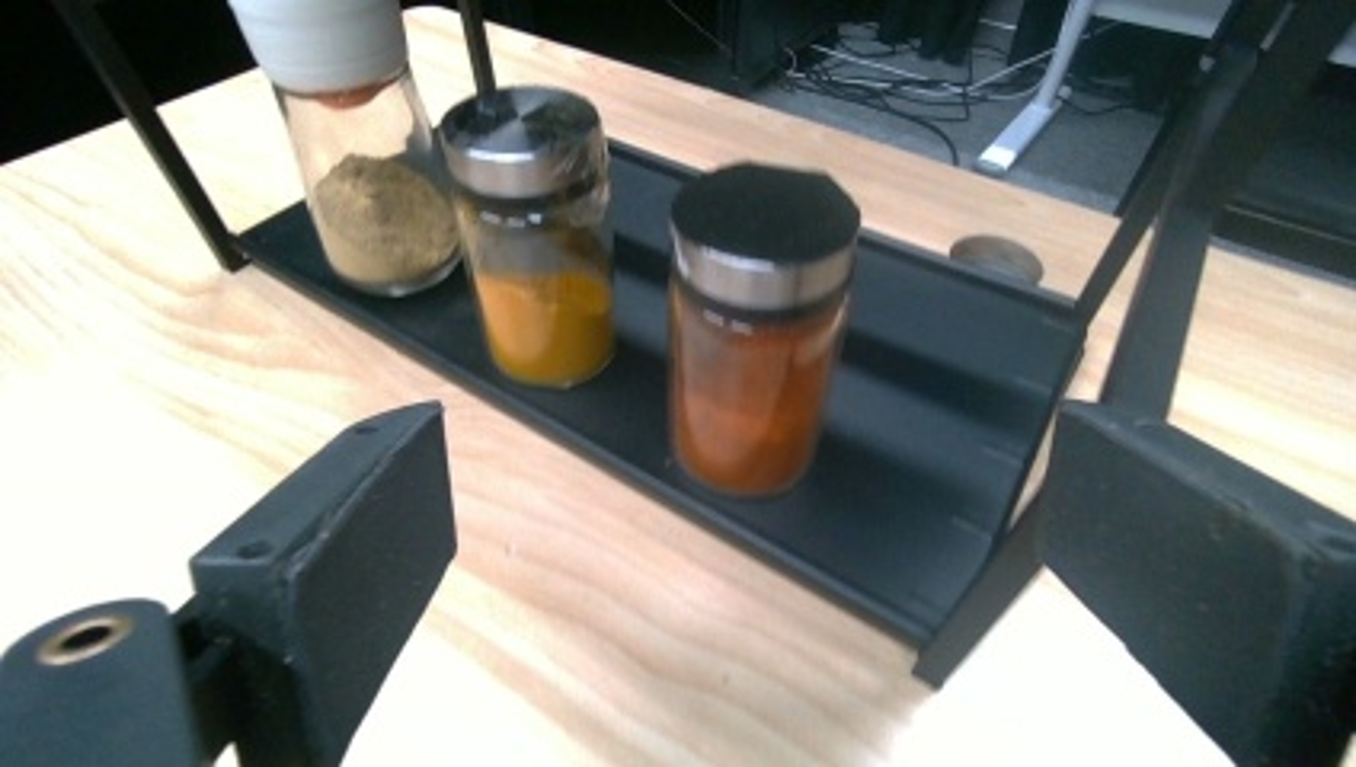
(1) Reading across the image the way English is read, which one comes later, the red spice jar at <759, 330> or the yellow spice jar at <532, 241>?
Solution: The red spice jar
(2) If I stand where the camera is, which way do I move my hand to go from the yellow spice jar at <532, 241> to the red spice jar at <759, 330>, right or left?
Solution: Right
